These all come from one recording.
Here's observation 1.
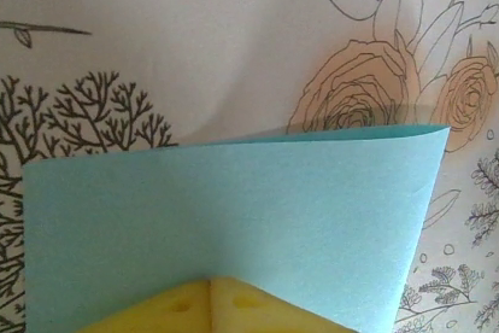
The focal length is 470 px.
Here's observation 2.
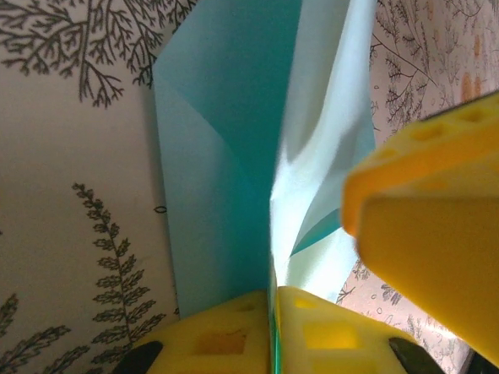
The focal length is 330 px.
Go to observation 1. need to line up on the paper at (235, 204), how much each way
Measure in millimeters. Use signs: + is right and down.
(+4, -21)
